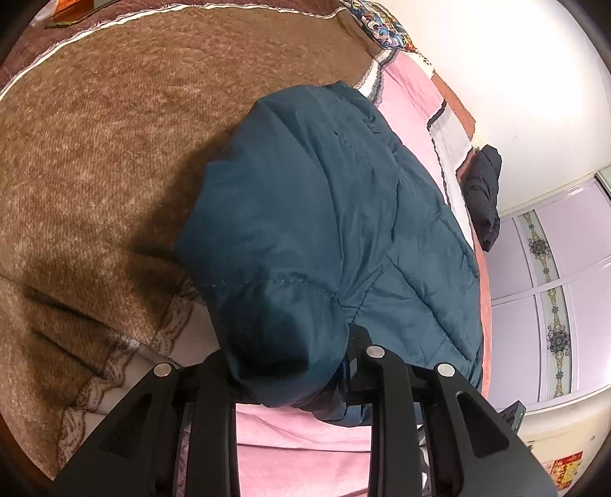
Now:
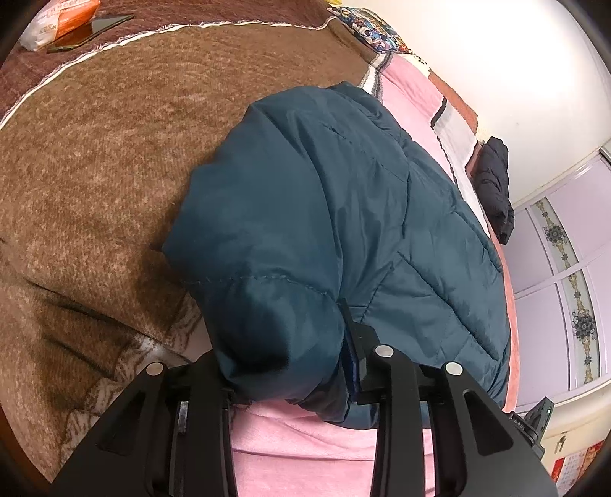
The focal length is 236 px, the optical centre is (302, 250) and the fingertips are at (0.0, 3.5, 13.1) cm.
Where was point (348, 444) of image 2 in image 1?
[316, 439]
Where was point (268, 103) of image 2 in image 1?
[276, 100]
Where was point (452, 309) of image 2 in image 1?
[431, 312]
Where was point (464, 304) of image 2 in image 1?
[442, 308]
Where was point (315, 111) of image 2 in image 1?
[319, 112]
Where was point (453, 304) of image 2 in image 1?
[433, 307]
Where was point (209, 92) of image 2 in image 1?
[204, 83]
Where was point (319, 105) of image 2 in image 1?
[321, 106]
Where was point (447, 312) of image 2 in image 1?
[427, 315]
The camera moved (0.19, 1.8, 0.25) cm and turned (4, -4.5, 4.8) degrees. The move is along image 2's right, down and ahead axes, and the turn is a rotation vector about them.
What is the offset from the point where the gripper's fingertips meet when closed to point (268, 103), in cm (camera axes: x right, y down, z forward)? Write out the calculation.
Match in image 1: (276, 100)
Lens distortion: too large to triangulate
Estimated depth ~ 13.6 cm
Right of the camera ~ -2.3 cm
Down from the camera ~ -9.9 cm
Offset = (right, down, depth) - fingertips = (-2.3, -9.9, 13.6) - (0.0, 3.5, 13.1) = (-2.3, -13.4, 0.5) cm
Would closing now pinch that exact spot? no
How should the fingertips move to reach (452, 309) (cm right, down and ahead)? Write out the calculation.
Match in image 1: (431, 312)
Lens distortion: too large to triangulate
Estimated depth ~ 20.4 cm
Right of the camera ~ 15.5 cm
Down from the camera ~ 6.2 cm
Offset = (right, down, depth) - fingertips = (15.5, 6.2, 20.4) - (0.0, 3.5, 13.1) = (15.5, 2.7, 7.3) cm
Would closing now pinch that exact spot? no
